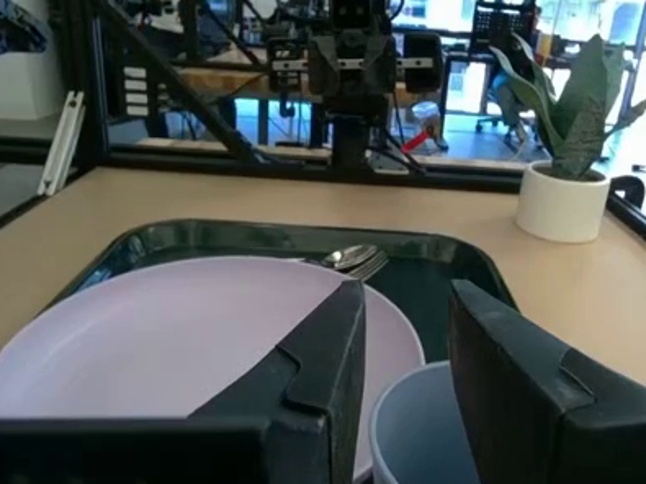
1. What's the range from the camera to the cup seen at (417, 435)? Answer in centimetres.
20.5 centimetres
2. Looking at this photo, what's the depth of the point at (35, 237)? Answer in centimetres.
56.4 centimetres
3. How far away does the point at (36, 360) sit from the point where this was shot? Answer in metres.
0.345 metres
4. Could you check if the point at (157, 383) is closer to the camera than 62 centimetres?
Yes
